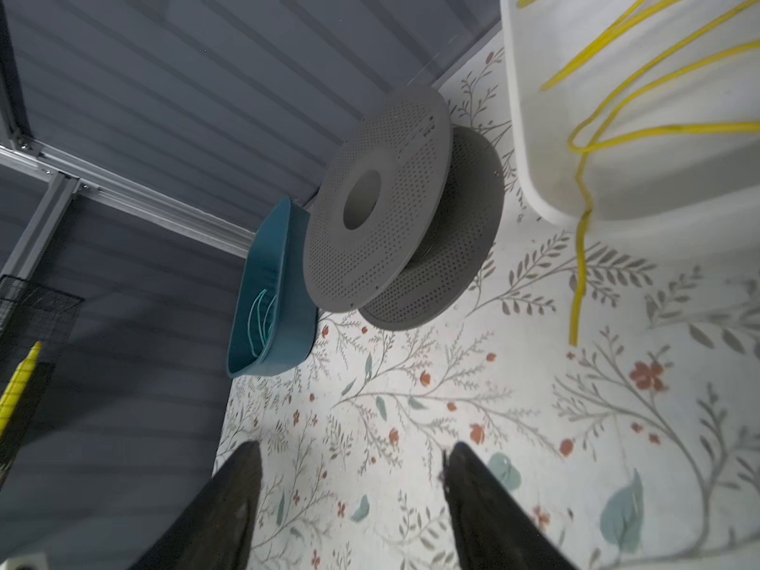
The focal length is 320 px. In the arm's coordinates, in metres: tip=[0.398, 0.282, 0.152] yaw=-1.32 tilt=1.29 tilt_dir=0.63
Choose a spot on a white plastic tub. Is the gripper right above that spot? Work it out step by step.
White plastic tub: at (714, 175)
Going straight down, the gripper lands at: (565, 486)
Error right in the image ≈ 0.114 m
Error up in the image ≈ 0.108 m
Image right, in the arm's axes = (cos(yaw), sin(yaw)) = (cos(-1.32), sin(-1.32)) = (0.248, -0.969)
Image up, in the arm's axes = (-sin(yaw), cos(yaw)) = (0.969, 0.248)
Move = error right * image right + error up * image up = 0.114 * (0.248, -0.969) + 0.108 * (0.969, 0.248) = (0.133, -0.084) m
New position = tip + move = (0.398, 0.282) + (0.133, -0.084) = (0.531, 0.198) m
Distance to move = sqrt(0.133^2 + (-0.084)^2) = 0.157 m
Lined up (within 0.02 m)? 0.157 >= 0.02, so no
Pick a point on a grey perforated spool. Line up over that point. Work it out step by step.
Grey perforated spool: at (432, 281)
Going straight down, the gripper lands at: (565, 486)
Error right in the image ≈ -0.051 m
Error up in the image ≈ 0.146 m
Image right, in the arm's axes = (cos(yaw), sin(yaw)) = (cos(-1.32), sin(-1.32)) = (0.248, -0.969)
Image up, in the arm's axes = (-sin(yaw), cos(yaw)) = (0.969, 0.248)
Move = error right * image right + error up * image up = -0.051 * (0.248, -0.969) + 0.146 * (0.969, 0.248) = (0.129, 0.086) m
New position = tip + move = (0.398, 0.282) + (0.129, 0.086) = (0.527, 0.368) m
Distance to move = sqrt(0.129^2 + 0.086^2) = 0.155 m
Lined up before moving (within 0.02 m)? 0.155 >= 0.02, so no
